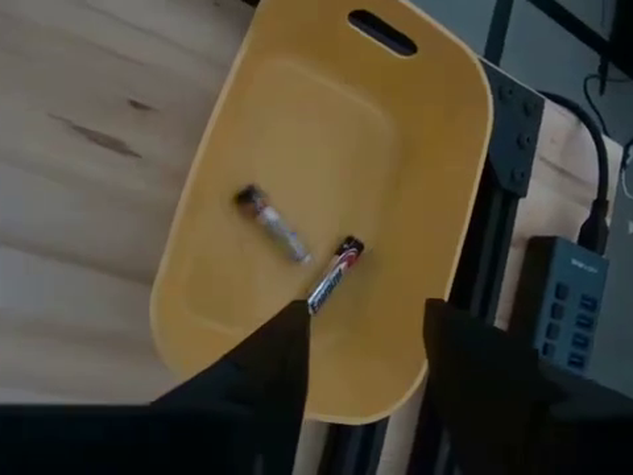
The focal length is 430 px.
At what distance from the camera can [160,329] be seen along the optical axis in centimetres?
12.8

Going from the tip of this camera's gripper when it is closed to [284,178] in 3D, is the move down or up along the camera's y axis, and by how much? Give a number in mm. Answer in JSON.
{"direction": "up", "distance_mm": 47}

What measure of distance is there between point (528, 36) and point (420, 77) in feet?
5.100

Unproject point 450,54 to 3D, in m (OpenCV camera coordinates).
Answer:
(0.055, -0.075, 0.174)

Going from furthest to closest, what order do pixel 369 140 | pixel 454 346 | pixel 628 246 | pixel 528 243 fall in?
pixel 628 246, pixel 528 243, pixel 369 140, pixel 454 346

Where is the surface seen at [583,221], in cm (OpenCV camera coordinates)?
(18.2, -1.1, 28.8)

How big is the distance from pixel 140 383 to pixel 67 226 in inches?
2.74

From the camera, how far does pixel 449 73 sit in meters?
0.180

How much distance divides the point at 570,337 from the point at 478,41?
4.416 ft

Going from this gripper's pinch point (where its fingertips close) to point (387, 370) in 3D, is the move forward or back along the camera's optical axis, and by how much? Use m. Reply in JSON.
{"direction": "forward", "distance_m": 0.062}

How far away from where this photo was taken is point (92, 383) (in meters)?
0.170

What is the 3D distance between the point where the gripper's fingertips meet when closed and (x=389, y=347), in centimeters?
7.6

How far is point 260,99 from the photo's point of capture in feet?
0.641

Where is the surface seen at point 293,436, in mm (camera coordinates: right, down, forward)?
(-4, 39, 83)

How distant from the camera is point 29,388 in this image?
161mm

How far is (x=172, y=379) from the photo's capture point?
0.597 ft

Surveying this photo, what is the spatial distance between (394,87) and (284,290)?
107 mm

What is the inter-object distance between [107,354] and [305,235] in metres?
0.098

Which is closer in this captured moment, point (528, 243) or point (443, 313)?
point (443, 313)

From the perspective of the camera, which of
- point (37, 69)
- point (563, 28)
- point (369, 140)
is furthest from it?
point (563, 28)

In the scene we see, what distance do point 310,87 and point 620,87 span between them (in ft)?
6.336

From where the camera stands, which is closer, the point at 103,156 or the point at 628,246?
the point at 103,156

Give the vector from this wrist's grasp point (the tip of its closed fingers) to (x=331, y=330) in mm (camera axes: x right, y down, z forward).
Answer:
(-5, 25, 96)

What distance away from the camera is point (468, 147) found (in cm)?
18.2

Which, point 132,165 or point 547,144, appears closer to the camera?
point 132,165

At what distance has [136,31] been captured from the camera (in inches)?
6.98

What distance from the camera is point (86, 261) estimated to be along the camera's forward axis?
0.556 ft
